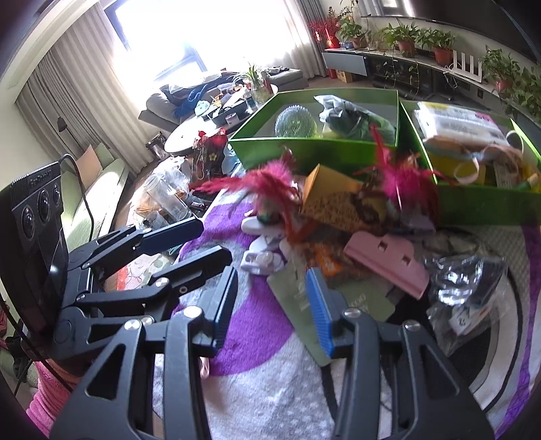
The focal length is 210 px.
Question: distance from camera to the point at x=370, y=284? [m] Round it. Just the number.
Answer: 0.19

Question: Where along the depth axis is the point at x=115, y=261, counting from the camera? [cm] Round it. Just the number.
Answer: 12

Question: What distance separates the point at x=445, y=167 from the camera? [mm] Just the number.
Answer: 179

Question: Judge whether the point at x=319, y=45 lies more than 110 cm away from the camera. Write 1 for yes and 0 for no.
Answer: 1

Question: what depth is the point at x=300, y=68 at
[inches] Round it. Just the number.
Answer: 87

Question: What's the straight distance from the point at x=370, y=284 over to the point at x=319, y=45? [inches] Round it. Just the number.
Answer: 113

